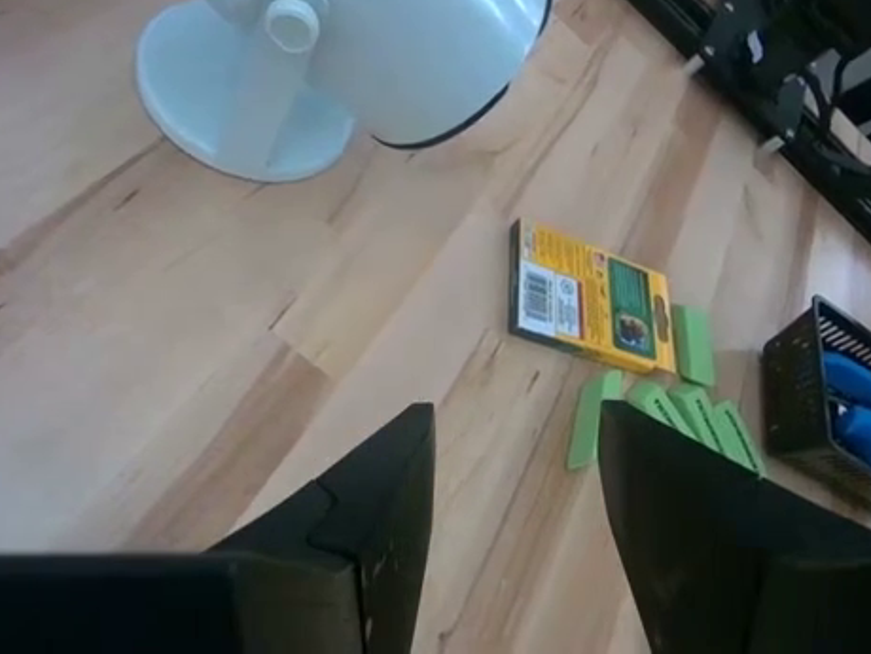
> Does aligning the hand with the box at pixel 587,300 involve moving right? (Y/N)
Y.
